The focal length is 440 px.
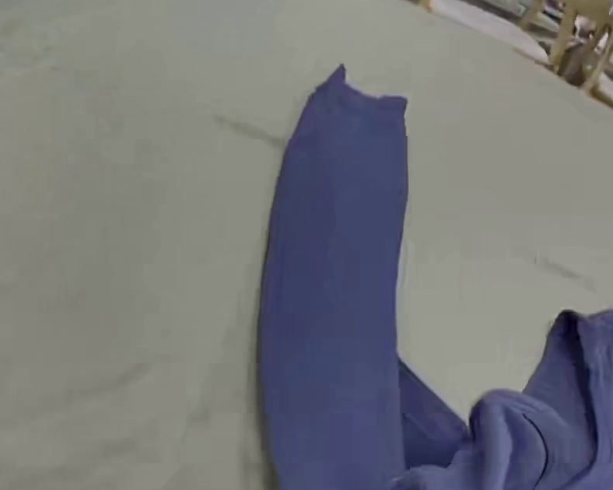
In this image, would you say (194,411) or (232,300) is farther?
(232,300)

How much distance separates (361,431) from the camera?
0.17 meters

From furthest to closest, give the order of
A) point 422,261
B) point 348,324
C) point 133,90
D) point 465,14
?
point 465,14
point 133,90
point 422,261
point 348,324

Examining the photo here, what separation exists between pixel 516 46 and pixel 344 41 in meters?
0.83

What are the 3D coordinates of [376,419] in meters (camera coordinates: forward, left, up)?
(0.174, -0.027, -0.073)

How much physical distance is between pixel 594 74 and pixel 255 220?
1451 millimetres

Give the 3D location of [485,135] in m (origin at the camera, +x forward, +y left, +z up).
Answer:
(0.451, -0.187, 0.125)

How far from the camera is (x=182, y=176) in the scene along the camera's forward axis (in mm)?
288

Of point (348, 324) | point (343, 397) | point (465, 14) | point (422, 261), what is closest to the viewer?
point (343, 397)

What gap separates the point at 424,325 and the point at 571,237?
214 mm

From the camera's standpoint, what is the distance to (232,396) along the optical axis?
194 millimetres

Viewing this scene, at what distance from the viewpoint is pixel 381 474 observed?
6.07 inches

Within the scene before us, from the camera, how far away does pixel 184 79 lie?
374mm

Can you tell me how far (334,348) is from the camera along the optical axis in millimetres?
206

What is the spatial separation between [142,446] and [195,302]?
0.08 m

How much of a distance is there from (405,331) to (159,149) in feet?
0.67

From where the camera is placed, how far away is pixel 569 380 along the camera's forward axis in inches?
9.12

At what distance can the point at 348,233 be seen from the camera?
0.28 m

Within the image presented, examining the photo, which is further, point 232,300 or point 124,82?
point 124,82

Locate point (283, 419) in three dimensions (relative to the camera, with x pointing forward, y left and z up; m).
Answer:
(0.184, 0.013, -0.074)

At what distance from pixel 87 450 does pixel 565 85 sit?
3.249ft

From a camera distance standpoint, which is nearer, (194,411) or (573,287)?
(194,411)

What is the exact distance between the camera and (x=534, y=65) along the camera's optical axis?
0.82m
